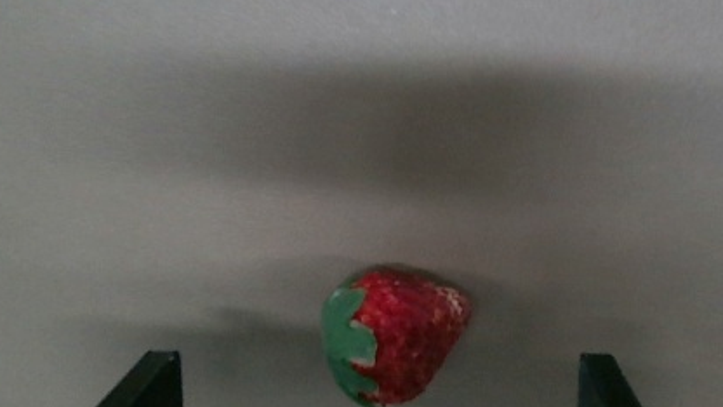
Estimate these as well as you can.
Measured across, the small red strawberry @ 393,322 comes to 3.1 cm.
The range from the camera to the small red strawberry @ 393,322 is 15.4 cm.
